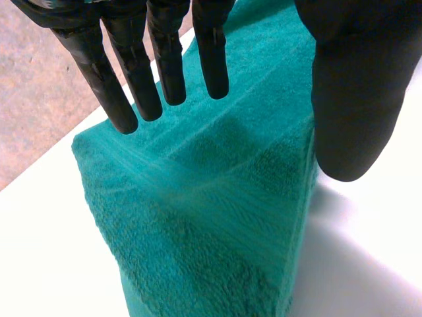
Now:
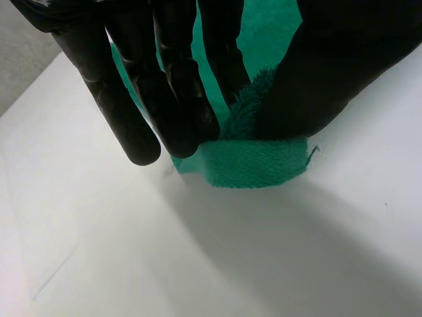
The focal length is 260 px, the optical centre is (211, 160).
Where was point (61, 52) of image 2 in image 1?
[80, 123]
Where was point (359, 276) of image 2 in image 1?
out of view
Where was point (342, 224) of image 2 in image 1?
out of view
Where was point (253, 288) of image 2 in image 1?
out of view
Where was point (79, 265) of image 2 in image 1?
out of view
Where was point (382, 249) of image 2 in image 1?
out of view
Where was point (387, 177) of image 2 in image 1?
out of view
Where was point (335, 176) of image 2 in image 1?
out of view
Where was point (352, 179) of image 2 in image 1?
out of view
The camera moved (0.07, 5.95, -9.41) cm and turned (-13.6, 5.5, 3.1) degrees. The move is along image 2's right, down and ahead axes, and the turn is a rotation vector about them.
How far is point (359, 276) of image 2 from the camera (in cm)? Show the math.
In image 1: out of view, so can't triangulate
Depth ~ 13.5 cm
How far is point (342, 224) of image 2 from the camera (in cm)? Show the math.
In image 1: out of view, so can't triangulate
Depth ~ 14.9 cm
